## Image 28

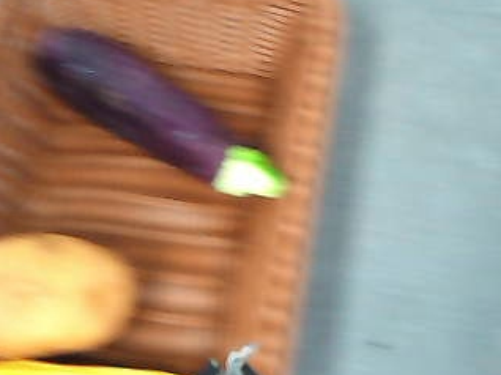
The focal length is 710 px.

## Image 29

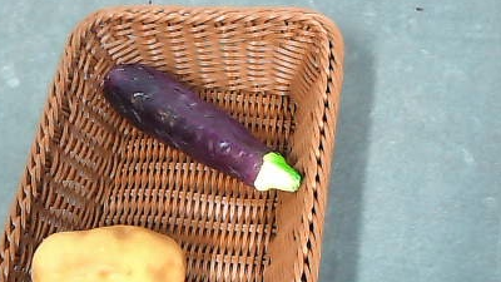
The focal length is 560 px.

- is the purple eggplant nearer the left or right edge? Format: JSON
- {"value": "left"}
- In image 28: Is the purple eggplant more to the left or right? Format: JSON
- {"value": "left"}
